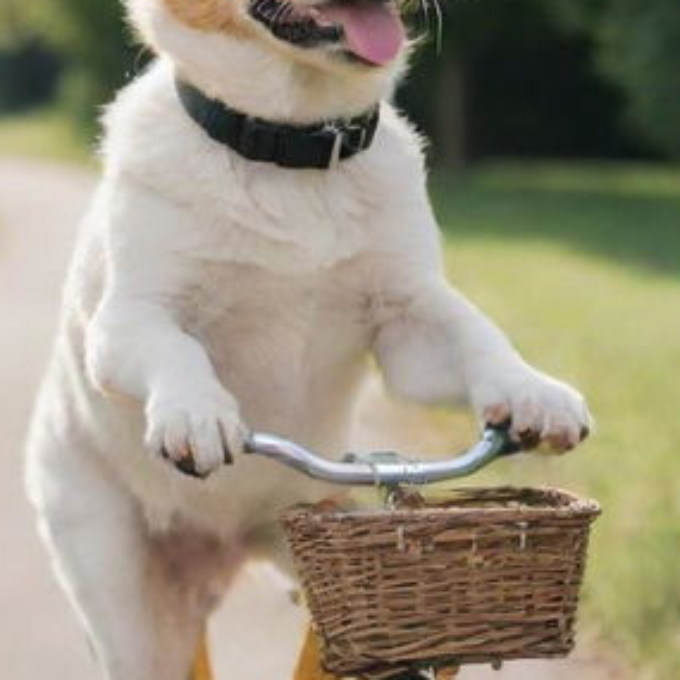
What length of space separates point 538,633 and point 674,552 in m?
3.63

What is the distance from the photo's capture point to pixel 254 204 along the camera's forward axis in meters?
3.21

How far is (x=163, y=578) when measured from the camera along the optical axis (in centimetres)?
356

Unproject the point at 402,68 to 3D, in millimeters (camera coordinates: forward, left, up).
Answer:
(3435, -101, 447)

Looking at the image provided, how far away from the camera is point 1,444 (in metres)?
9.50

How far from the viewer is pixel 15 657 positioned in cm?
613

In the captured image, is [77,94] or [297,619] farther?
[77,94]

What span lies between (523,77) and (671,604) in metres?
33.3

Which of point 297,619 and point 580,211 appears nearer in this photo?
point 297,619

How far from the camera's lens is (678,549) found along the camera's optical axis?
20.6 ft

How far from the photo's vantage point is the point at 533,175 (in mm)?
35292

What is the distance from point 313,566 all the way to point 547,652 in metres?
0.33

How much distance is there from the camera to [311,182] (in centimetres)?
325

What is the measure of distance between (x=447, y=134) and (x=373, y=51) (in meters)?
31.1

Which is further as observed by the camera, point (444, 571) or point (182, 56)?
point (182, 56)

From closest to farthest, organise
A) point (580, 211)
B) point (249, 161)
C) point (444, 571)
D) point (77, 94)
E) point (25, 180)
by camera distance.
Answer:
point (444, 571) < point (249, 161) < point (580, 211) < point (25, 180) < point (77, 94)

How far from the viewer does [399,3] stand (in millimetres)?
3384

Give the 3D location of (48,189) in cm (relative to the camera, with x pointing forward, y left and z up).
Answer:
(3001, 422, 218)

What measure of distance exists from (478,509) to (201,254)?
77cm

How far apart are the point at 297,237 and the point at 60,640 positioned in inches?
133

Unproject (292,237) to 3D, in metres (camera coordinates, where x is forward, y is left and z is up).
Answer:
(3.20, 0.07, 0.16)

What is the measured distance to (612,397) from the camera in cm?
955

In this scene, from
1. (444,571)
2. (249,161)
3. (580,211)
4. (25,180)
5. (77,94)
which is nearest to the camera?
(444,571)
